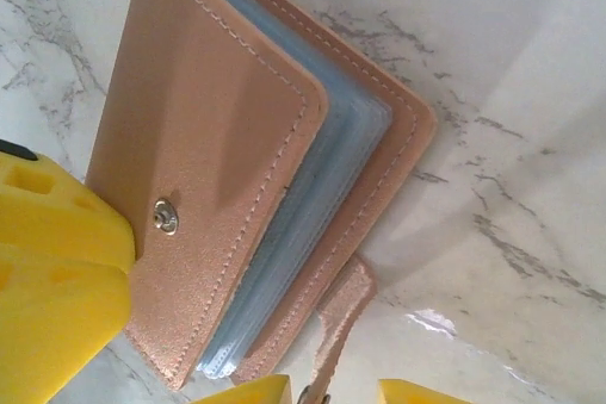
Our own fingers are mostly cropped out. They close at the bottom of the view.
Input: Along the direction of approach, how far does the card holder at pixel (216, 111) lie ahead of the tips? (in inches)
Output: approximately 1.0 in
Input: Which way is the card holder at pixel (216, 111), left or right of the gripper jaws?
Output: left
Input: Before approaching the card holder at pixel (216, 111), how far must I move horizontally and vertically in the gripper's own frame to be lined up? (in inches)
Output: left 1.0 in, up 2.0 in
